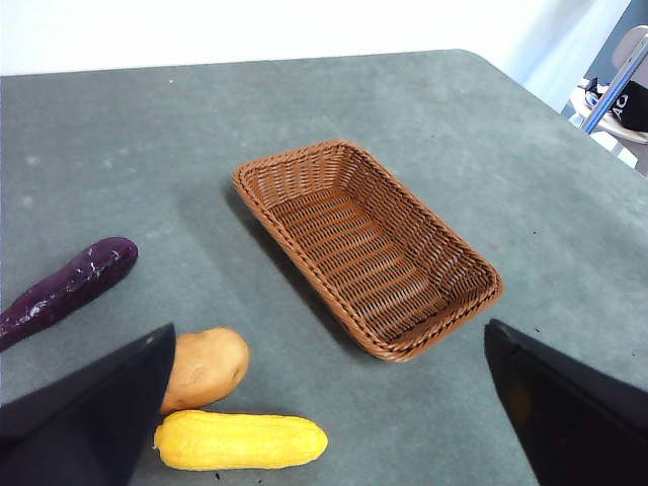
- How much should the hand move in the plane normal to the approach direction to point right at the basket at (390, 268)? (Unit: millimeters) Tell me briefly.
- The gripper should go 70 millimeters right and 149 millimeters down.
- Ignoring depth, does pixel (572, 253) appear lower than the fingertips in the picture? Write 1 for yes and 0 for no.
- 0.
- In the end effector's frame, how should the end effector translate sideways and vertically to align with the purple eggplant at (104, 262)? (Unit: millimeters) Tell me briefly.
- You'd move 216 millimeters left and 99 millimeters down.
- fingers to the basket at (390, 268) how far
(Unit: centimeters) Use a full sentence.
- The distance from the fingertips to the basket at (390, 268) is 42.4 centimeters.
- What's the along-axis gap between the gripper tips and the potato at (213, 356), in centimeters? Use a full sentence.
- For the fingertips to be even with the potato at (213, 356), the arm must advance 20.4 centimeters.
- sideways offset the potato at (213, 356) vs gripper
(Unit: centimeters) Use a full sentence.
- To line the gripper up with the potato at (213, 356), it needs to move 9.6 centimeters left.
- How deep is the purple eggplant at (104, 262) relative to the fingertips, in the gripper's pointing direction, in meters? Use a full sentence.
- In the pointing direction, the distance still to close between the jaws and the purple eggplant at (104, 262) is 0.290 meters.
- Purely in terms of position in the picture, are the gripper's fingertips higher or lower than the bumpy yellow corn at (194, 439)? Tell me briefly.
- In the picture, the gripper's fingertips appear higher than the bumpy yellow corn at (194, 439).
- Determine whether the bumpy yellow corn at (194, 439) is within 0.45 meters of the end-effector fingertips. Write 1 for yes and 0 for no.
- 1
